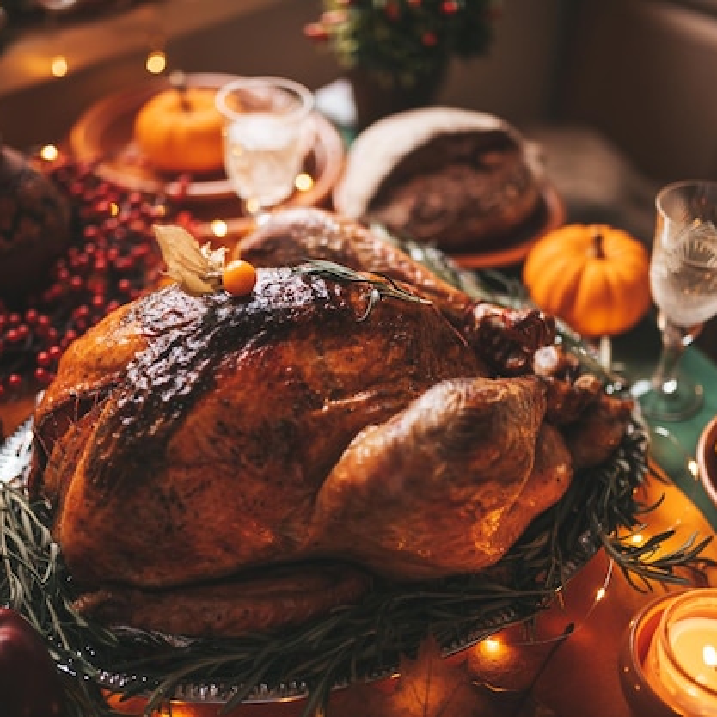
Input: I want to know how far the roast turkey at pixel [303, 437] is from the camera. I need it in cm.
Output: 80.8
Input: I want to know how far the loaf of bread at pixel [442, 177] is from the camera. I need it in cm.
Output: 118.9
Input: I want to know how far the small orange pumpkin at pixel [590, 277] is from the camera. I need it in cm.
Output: 107.5
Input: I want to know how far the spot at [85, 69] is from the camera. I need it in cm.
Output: 139.2
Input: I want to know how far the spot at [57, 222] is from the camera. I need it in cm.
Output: 107.3
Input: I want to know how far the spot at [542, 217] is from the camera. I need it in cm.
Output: 121.1
